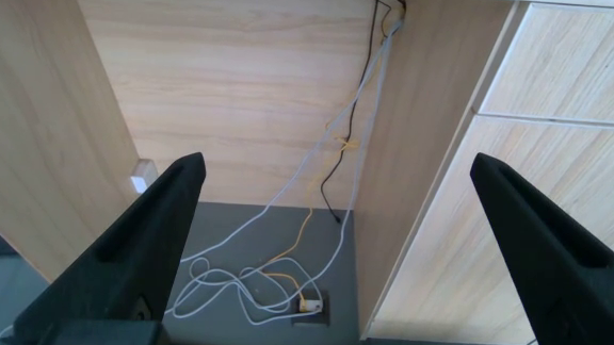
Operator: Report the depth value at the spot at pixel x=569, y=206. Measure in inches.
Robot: 19 inches
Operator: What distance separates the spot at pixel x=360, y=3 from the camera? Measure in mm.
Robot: 796 millimetres
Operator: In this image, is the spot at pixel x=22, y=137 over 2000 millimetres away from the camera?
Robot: nope
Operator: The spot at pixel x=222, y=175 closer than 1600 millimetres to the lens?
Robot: yep
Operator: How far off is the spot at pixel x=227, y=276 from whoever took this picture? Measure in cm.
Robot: 112 centimetres
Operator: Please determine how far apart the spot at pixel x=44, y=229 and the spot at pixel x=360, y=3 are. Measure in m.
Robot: 0.84 metres
